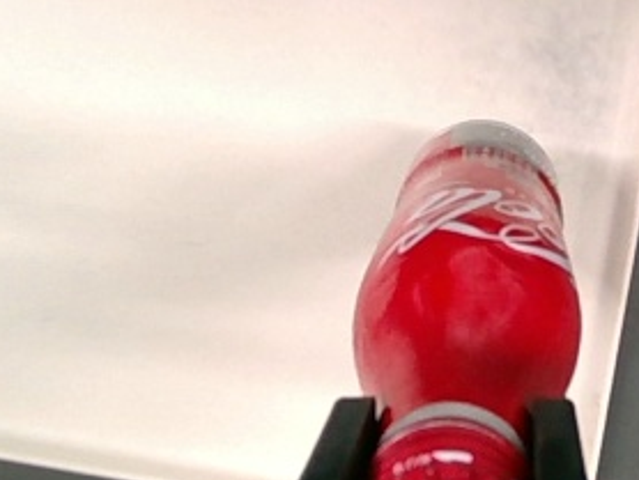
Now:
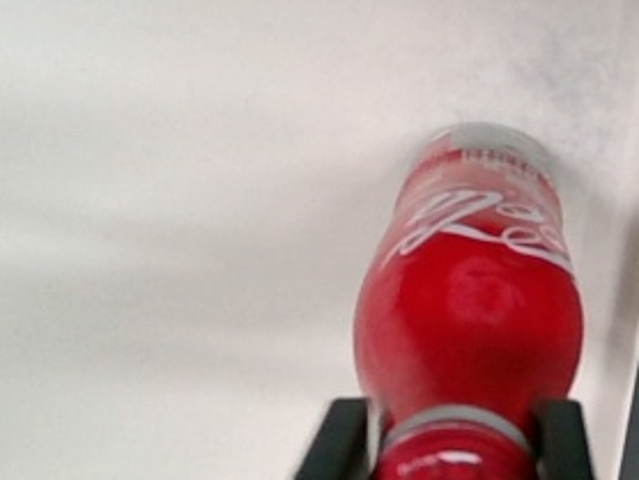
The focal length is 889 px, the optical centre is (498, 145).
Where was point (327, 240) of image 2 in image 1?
[369, 188]
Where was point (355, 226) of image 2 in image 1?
[392, 177]
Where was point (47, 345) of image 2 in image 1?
[133, 277]
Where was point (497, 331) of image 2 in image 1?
moved
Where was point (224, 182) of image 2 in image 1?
[283, 140]
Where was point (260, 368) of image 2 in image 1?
[312, 297]
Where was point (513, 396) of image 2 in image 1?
moved
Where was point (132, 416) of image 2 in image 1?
[204, 337]
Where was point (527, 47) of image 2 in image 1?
[536, 28]
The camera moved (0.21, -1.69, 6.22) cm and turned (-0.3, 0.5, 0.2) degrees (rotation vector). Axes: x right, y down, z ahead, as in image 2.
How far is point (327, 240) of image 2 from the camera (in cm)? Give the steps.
Match in image 1: (369, 188)
Lens distortion: small
With the camera's turn undone = (369, 188) rotated by (0.3, -0.5, -0.2) degrees = (361, 184)
Parallax in y = 184 - 240 = -56 px
Pixels from centre = 184 - 145 = 39 px
Depth = (focal length * move down - pixels from centre * move ahead) / parallax = (889 * (-1.69) - 39 * 6.22) / (-56) = (-1502.41 - 242.58) / (-56) = -1744.99 / (-56) = 31.2 cm
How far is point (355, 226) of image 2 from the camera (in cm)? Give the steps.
Match in image 1: (392, 177)
Lens distortion: small
With the camera's turn undone = (392, 177) rotated by (0.3, -0.5, -0.2) degrees = (384, 173)
Parallax in y = 173 - 226 = -53 px
Pixels from centre = 173 - 145 = 28 px
Depth = (focal length * move down - pixels from centre * move ahead) / parallax = (889 * (-1.69) - 28 * 6.22) / (-53) = (-1502.41 - 174.16) / (-53) = -1676.57 / (-53) = 31.6 cm
